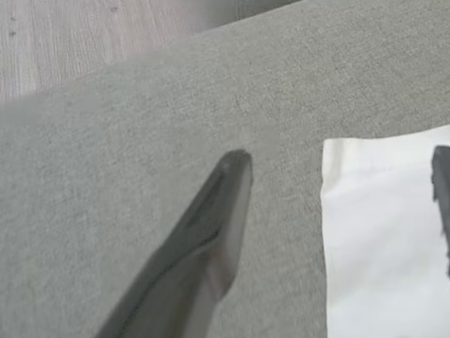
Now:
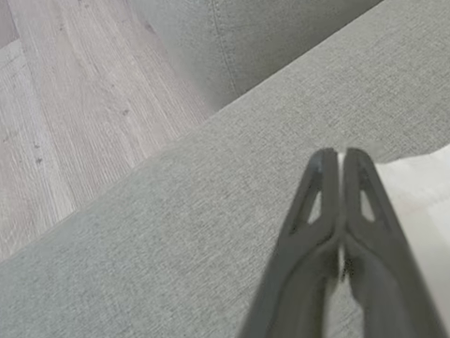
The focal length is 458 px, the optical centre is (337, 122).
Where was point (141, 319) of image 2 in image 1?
[97, 208]
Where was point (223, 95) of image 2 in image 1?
[223, 15]
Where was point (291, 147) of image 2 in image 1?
[291, 79]
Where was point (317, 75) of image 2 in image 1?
[335, 16]
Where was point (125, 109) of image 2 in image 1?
[115, 6]
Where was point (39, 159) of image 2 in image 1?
[13, 33]
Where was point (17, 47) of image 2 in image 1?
out of view
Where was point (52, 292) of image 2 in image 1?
[8, 159]
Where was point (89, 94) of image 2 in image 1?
out of view
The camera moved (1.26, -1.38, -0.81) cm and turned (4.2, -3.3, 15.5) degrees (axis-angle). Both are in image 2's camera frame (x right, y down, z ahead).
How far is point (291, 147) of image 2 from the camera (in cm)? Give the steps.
Match in image 1: (291, 79)
Lens distortion: small
Without the rotation = (291, 79) rotated by (-4.2, 3.3, -15.5) degrees = (312, 123)
Disparity in y = 123 - 147 = -24 px
Pixels from centre = 123 - 122 = 1 px
Depth = (focal length * move down - pixels from centre * move ahead) / disparity = (458 * (-1.38) - 1 * (-0.81)) / (-24) = (-632.04 - (-0.81)) / (-24) = -631.23 / (-24) = 26.3 cm
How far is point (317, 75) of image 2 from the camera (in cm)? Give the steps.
Match in image 1: (335, 16)
Lens distortion: small
Without the rotation = (335, 16) rotated by (-4.2, 3.3, -15.5) degrees = (338, 51)
Disparity in y = 51 - 75 = -24 px
Pixels from centre = 51 - 122 = -71 px
Depth = (focal length * move down - pixels from centre * move ahead) / disparity = (458 * (-1.38) - (-71) * (-0.81)) / (-24) = (-632.04 - 57.51) / (-24) = -689.55 / (-24) = 28.7 cm
